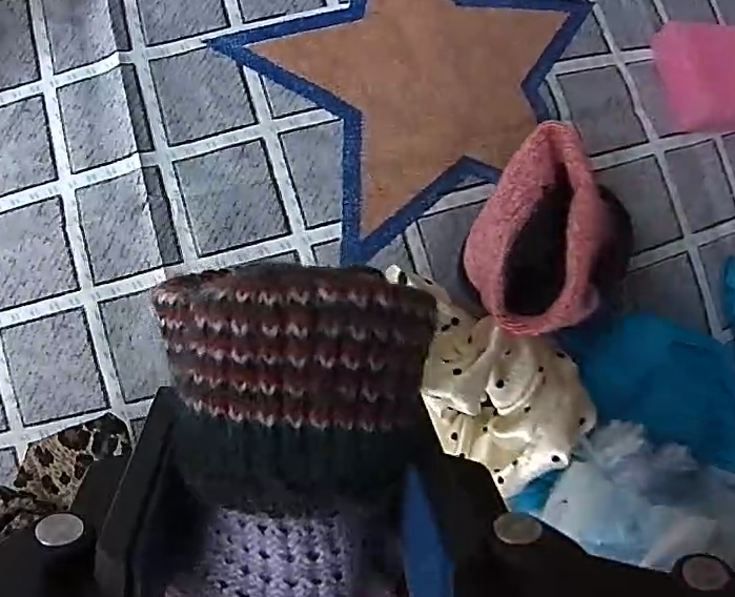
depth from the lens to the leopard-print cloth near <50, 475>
It's 7.1 in away.

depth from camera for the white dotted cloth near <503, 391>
Somewhere near 7.2 in.

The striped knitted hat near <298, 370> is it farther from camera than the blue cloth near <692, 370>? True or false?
false

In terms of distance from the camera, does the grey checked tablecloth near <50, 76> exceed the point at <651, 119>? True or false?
false

